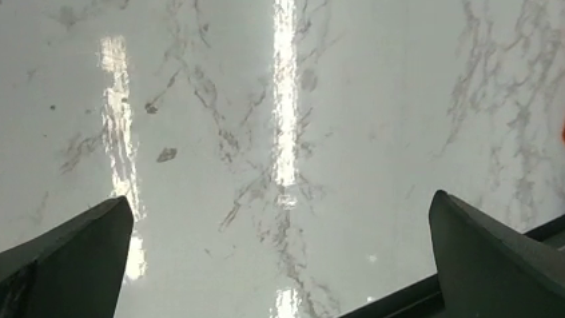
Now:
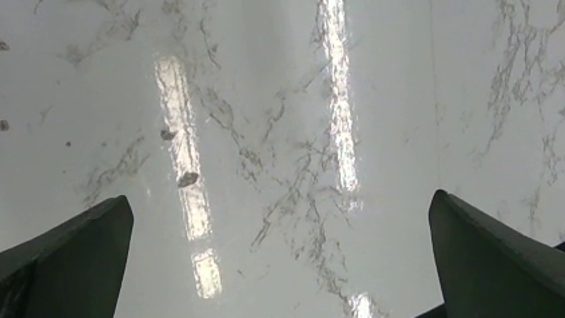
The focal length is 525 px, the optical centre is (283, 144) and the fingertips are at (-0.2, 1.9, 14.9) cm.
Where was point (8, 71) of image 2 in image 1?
out of view
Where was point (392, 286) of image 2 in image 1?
[345, 275]
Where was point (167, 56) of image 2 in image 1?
[159, 30]
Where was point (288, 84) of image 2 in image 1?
[271, 70]
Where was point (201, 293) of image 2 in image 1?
[168, 269]
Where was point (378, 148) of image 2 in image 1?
[347, 142]
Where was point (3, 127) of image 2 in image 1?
out of view
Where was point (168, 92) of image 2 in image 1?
[157, 66]
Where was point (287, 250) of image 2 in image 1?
[254, 233]
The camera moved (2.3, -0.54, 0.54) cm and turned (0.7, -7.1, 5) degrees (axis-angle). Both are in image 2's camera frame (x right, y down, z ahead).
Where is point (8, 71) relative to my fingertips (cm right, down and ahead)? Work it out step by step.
Match in image 1: out of view, so can't triangulate
Depth ≈ 21.3 cm
Right of the camera = (x - centre x) * depth / focal length = (8 - 283) * 21.3 / 525 = -11.2 cm
Down from the camera = (y - centre y) * depth / focal length = (71 - 144) * 21.3 / 525 = -3.0 cm
From the fingertips = (right, down, depth) - fingertips = (-11.2, -3.0, 21.3) - (-0.2, 1.9, 14.9) = (-11.0, -4.9, 6.4) cm
Would the fingertips close on that exact spot? no
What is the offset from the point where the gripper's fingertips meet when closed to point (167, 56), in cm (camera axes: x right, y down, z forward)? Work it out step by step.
Match in image 1: (159, 30)
Lens distortion: small
Without the rotation = (159, 30) rotated by (-0.7, 7.1, -5) degrees = (217, 47)
Shift in x = 217 - 167 = 50 px
Pixels from centre = 217 - 283 = -66 px
Depth = (focal length * move right - pixels from centre * move ahead) / shift = (525 * 2.3 - (-66) * 0.54) / 50 = (1207.5 - (-35.64)) / 50 = 1243.14 / 50 = 24.9 cm
Right of the camera = (x - centre x) * depth / focal length = (167 - 283) * 24.9 / 525 = -5.5 cm
Down from the camera = (y - centre y) * depth / focal length = (56 - 144) * 24.9 / 525 = -4.2 cm
From the fingertips = (right, down, depth) - fingertips = (-5.5, -4.2, 24.9) - (-0.2, 1.9, 14.9) = (-5.3, -6.1, 10.0) cm
Would the fingertips close on that exact spot? no
